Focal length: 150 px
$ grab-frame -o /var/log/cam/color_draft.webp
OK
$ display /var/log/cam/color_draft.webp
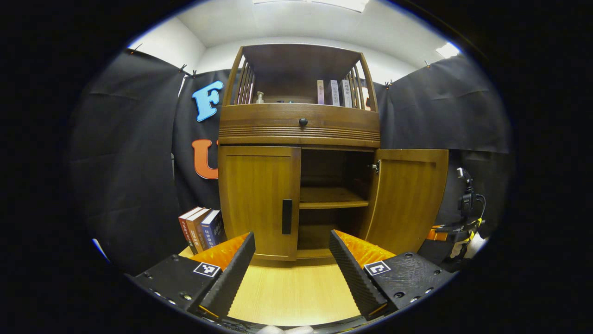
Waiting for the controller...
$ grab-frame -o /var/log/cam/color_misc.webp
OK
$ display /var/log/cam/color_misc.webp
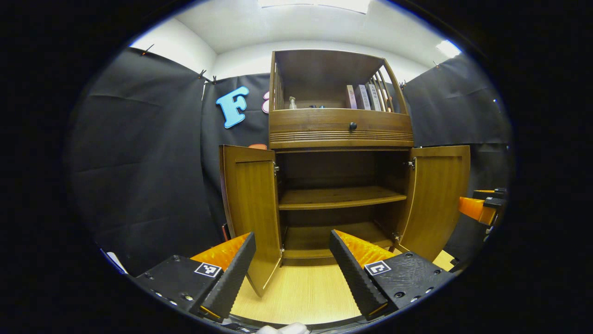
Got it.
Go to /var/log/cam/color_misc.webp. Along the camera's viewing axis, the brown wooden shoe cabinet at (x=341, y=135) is 17.5 inches out.
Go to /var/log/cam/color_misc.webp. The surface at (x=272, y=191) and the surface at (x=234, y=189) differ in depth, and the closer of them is the surface at (x=234, y=189).
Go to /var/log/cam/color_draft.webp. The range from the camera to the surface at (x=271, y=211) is 18.1 inches.
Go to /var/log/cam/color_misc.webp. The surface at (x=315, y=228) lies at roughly 31.0 inches from the camera.
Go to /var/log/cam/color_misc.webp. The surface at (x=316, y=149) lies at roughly 17.9 inches from the camera.
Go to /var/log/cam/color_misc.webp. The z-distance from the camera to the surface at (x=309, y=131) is 17.8 inches.
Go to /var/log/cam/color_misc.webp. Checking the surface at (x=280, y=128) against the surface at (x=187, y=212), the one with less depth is the surface at (x=280, y=128).
